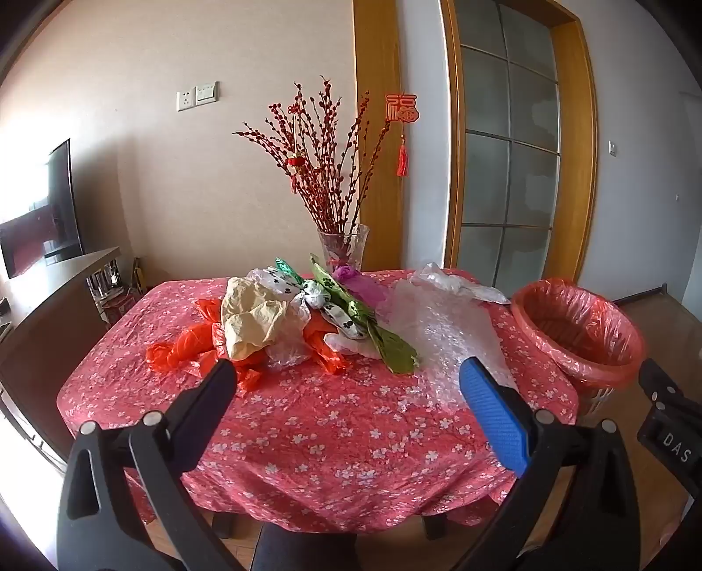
<question>Give the 3D distance separating pixel [222, 239] and pixel [416, 337]. No need to be exact. Answer in a sentence.</question>
<answer>The vector from pixel [222, 239] to pixel [416, 337] has a length of 91 cm.</answer>
<question>Give the 3D distance separating pixel [364, 164] and pixel [196, 118]. No need to be exact. Answer in a sentence.</question>
<answer>The vector from pixel [364, 164] to pixel [196, 118] has a length of 67 cm.</answer>
<question>Give the 3D distance separating pixel [572, 380] and pixel [566, 202]. No need to be exact. Answer in a sentence.</question>
<answer>The vector from pixel [572, 380] to pixel [566, 202] has a length of 157 cm.</answer>
<question>the depth at pixel [566, 202]? No need to be exact. Answer in a sentence.</question>
<answer>Seen from the camera, pixel [566, 202] lies at a depth of 120 cm.</answer>
<question>Please report the distance between the lens and pixel [364, 164]. No need to be exact. Answer in a sentence.</question>
<answer>The distance from the camera to pixel [364, 164] is 88 cm.</answer>
<question>Checking: how far is pixel [572, 380] from my camera right now? No need to be exact. Answer in a sentence.</question>
<answer>From the lens, pixel [572, 380] is about 24 cm away.</answer>
<question>What depth would a depth sensor at the camera report for pixel [196, 118]? No need to be exact. Answer in a sentence.</question>
<answer>From the lens, pixel [196, 118] is about 74 cm away.</answer>
